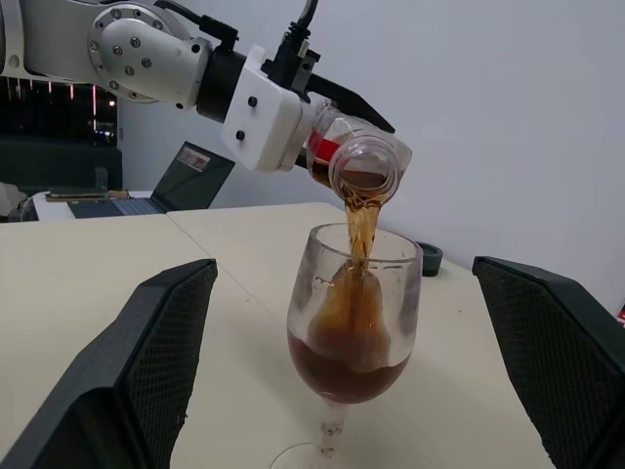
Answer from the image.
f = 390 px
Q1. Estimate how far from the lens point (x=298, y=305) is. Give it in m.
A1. Point (x=298, y=305) sits about 0.213 metres away.

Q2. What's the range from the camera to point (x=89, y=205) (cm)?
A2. That's 95.8 centimetres.

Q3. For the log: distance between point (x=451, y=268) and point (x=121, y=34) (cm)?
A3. I'd say 63.4 centimetres.

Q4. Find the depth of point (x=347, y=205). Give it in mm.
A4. Estimated at 210 millimetres.

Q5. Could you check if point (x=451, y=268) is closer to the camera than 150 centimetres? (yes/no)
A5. Yes.

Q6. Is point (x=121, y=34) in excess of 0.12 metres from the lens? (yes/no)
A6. Yes.

